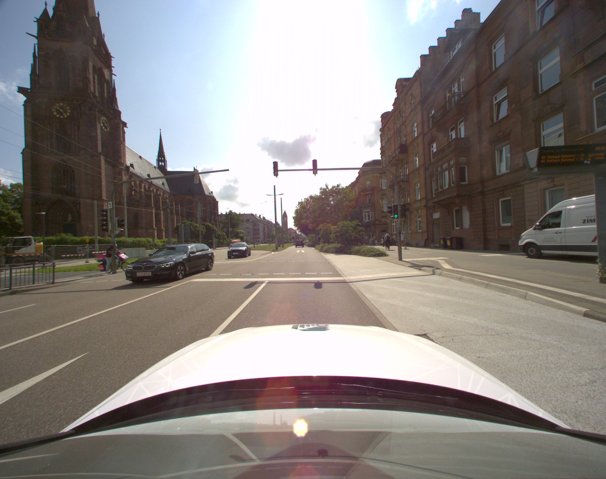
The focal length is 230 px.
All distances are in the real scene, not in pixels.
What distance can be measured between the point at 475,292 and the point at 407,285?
1.61m

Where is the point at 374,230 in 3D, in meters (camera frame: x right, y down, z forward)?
(14.91, -1.66, 50.26)

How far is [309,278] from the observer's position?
871 centimetres

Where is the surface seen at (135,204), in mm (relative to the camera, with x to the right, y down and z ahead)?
(-43432, -8472, 57323)

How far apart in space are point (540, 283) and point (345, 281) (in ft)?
16.2

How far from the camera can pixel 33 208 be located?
43.9 meters

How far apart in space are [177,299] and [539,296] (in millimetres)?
8057

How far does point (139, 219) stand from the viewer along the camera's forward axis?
5660cm

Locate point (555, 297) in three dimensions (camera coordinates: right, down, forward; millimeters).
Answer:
(4662, 1096, 4261)

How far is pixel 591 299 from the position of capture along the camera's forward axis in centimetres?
410

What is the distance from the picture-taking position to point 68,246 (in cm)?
3612

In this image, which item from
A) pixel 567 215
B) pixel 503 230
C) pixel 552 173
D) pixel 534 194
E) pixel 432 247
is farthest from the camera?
pixel 432 247

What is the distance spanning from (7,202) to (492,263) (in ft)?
293

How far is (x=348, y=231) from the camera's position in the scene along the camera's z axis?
22.5 metres

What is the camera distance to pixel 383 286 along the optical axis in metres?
6.73

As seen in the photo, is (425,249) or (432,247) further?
(432,247)

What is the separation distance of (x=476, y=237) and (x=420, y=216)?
1012cm

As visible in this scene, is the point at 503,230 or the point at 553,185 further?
the point at 503,230

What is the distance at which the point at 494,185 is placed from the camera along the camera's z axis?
622 inches

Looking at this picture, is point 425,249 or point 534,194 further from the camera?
point 425,249

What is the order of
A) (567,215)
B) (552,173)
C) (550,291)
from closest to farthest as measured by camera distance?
(550,291)
(552,173)
(567,215)

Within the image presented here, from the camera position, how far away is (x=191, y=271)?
32.7 ft

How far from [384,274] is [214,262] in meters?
9.18
